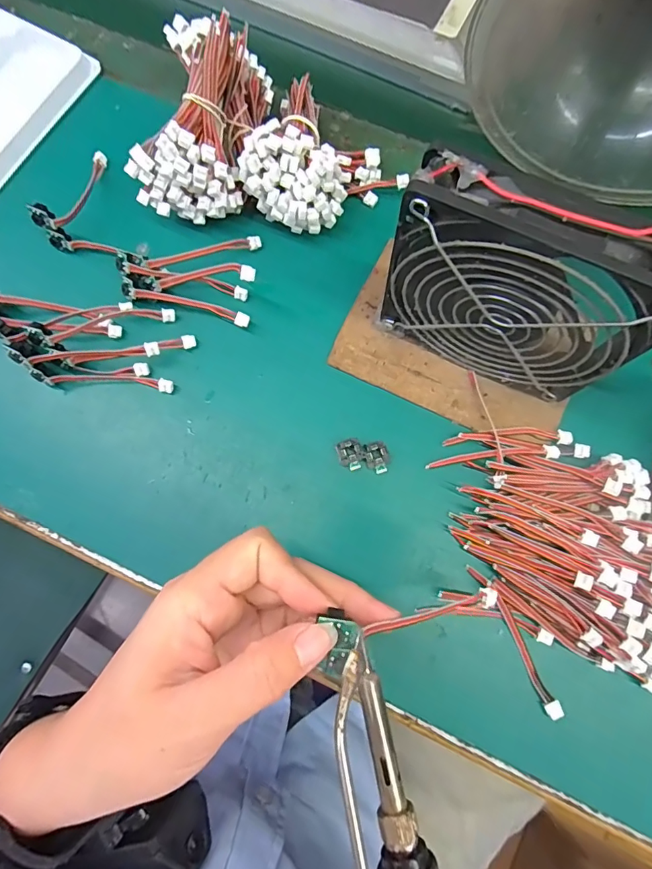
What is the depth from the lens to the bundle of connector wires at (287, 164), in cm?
29.2
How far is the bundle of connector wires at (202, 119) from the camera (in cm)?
28.6
